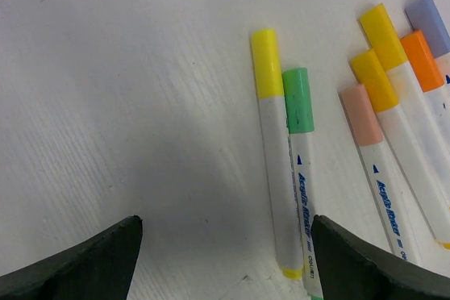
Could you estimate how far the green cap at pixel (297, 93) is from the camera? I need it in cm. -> 15.1
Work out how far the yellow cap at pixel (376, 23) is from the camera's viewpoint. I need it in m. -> 0.154
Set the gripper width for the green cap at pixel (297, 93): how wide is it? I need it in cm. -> 1.2
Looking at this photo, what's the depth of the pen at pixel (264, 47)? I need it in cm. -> 14.7
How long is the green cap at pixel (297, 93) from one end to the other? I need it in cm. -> 3.0
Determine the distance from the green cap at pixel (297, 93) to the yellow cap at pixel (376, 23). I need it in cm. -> 5.4
